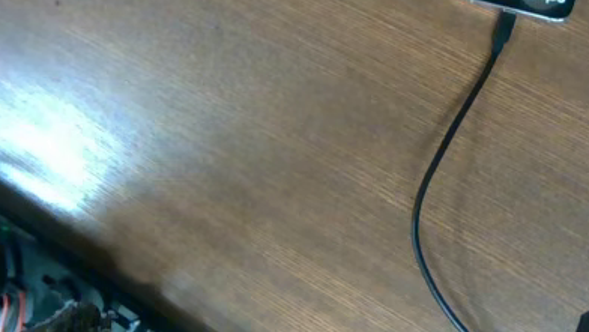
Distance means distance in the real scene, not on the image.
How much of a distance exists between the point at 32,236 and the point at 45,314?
58 mm

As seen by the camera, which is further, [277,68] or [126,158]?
[126,158]

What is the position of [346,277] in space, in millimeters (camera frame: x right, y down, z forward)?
(35, 74, 327)

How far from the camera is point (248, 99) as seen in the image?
0.351 meters

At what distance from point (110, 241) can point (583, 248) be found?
12.98 inches

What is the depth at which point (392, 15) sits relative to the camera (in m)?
0.320

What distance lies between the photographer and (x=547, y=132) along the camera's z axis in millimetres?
288

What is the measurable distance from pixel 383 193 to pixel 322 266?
65 millimetres

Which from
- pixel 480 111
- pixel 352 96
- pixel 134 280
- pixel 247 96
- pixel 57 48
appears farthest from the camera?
pixel 57 48

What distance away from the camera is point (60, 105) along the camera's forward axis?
1.312 feet

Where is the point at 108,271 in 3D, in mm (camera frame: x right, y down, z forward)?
(-138, 79, 384)

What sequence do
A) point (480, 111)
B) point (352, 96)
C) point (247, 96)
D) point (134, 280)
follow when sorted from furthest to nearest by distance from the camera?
point (134, 280) > point (247, 96) > point (352, 96) > point (480, 111)

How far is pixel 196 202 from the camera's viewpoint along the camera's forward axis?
1.188 ft

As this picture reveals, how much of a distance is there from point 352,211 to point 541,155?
12.6 centimetres

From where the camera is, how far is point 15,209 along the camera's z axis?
1.352 feet

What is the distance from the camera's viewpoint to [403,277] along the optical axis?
0.315 metres

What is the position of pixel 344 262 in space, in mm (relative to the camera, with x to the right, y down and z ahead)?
(35, 64, 327)

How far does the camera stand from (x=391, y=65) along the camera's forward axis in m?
0.320

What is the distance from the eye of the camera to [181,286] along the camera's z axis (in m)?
0.365

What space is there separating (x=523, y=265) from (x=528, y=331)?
41 millimetres

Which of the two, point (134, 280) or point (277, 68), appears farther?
point (134, 280)

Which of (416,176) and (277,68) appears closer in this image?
(416,176)

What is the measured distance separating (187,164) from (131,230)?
0.067 m
